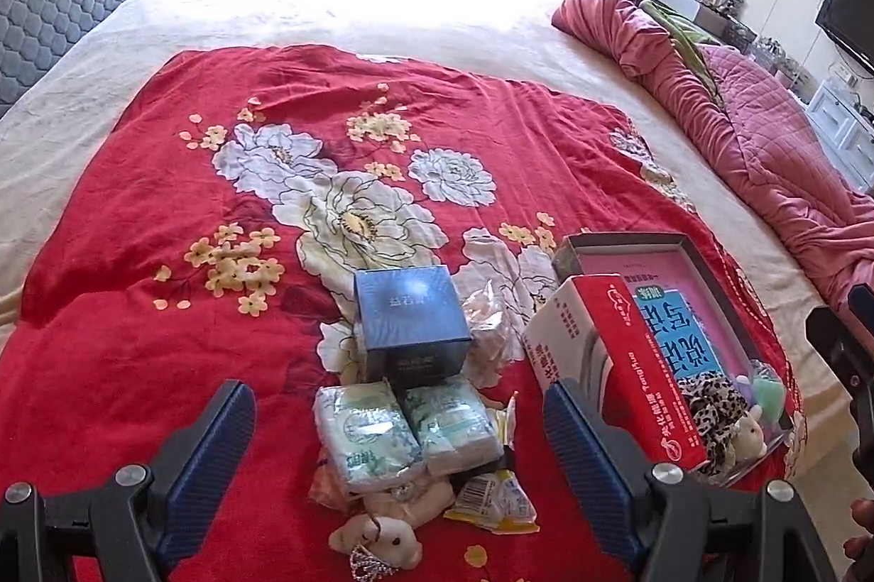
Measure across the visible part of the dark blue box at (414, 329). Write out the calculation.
Physical size ≈ 7.3 cm
Endpoints: (363, 337), (466, 322)
Size in pixels = √((466 - 363)² + (337 - 322)²) = 104 px
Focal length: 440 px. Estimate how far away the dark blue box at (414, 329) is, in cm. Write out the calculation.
Depth = focal length · physical size / size in pixels = 440 · 7.3 / 104 = 30.9 cm
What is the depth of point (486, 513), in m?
0.260
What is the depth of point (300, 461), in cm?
27.6
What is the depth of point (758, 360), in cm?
38.3
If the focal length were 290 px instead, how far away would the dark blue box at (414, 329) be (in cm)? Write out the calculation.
Depth = focal length · physical size / size in pixels = 290 · 7.3 / 104 = 20.4 cm
